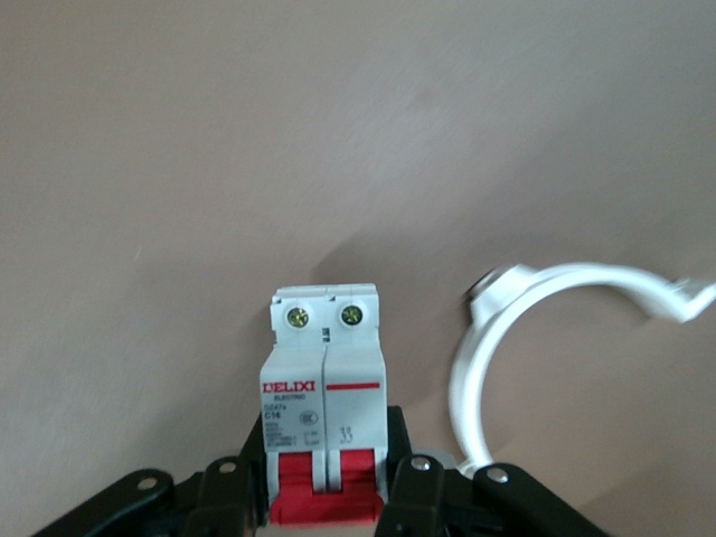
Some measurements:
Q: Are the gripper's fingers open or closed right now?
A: They look closed around the breaker, with one black finger on each side of it.
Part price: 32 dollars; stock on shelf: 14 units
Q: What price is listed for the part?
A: 32 dollars
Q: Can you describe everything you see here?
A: A white DELIXI circuit breaker with red switches sits between two black gripper fingers at the bottom of the view. To its right is a curved white piece shaped like an open ring. The background is a plain beige-grey surface with soft shadows.
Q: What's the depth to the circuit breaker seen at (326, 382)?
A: 121 mm.
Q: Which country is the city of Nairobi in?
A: Kenya
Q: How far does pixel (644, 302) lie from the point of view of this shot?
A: 207 mm.
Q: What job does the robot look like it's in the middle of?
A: It seems to be gripping or picking up a white and red circuit breaker.
